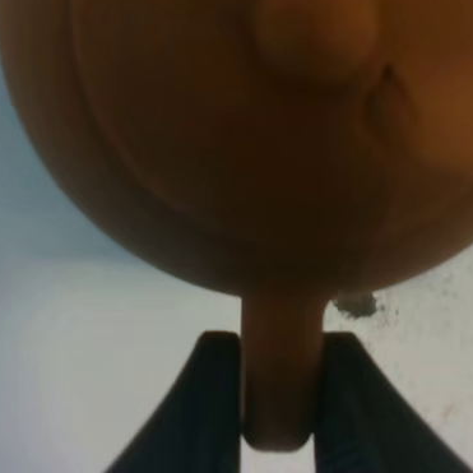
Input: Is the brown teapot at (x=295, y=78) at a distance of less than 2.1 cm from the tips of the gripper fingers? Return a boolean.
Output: false
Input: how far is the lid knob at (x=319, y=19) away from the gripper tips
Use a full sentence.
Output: The gap between the jaw tips and the lid knob at (x=319, y=19) is about 2 in.
